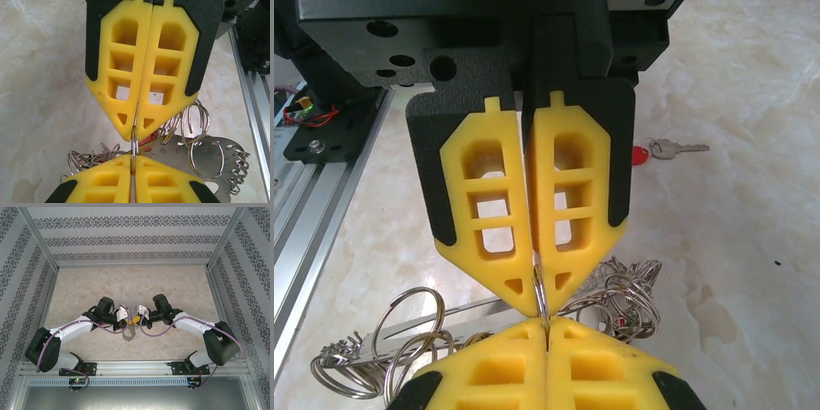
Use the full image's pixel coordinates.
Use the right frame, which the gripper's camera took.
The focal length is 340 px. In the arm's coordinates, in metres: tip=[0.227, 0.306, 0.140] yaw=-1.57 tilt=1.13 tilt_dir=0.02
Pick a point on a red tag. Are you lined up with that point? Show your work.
Red tag: at (640, 157)
Spot straight below the gripper: (557, 408)
Error right in the image: about 0.079 m
Error up in the image: about 0.194 m
Image right, in the arm's axes = (cos(yaw), sin(yaw)) = (cos(-1.57), sin(-1.57)) = (0.001, -1.000)
Image up, in the arm's axes = (-sin(yaw), cos(yaw)) = (1.000, 0.001)
Move = error right * image right + error up * image up = 0.079 * (0.001, -1.000) + 0.194 * (1.000, 0.001) = (0.194, -0.079) m
Goal = tip + move = (0.227, 0.306) + (0.194, -0.079) = (0.421, 0.227) m
Distance to move = sqrt(0.194^2 + (-0.079)^2) = 0.209 m
Lined up (within 0.02 m)? 0.209 >= 0.02, so no
